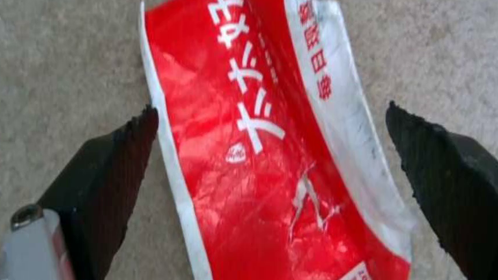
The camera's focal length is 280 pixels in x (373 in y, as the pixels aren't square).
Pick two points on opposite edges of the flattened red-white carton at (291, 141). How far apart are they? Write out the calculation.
True size ≈ 8.9 cm
Opposite edges: (167, 174), (372, 121)
Size in pixels = √((372 - 167)² + (174 - 121)²) = 212 px
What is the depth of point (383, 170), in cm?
11.0
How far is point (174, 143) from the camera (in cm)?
13.0
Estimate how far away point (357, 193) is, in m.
0.11
